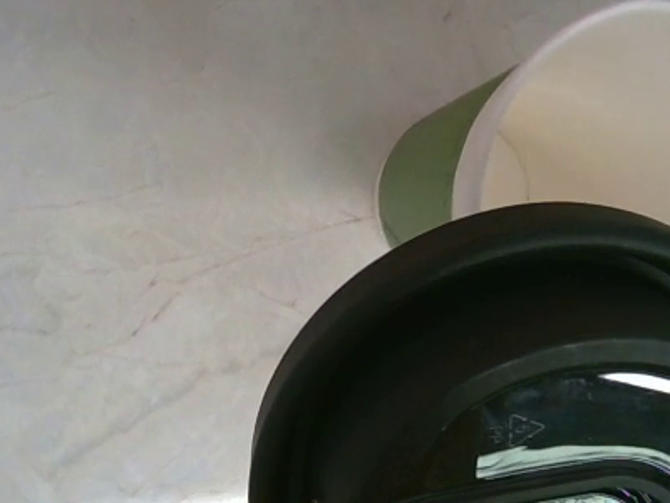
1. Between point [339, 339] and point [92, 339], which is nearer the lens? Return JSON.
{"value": "point [339, 339]"}
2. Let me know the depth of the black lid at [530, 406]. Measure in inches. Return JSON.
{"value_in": 3.2}
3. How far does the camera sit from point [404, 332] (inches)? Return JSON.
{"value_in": 3.4}
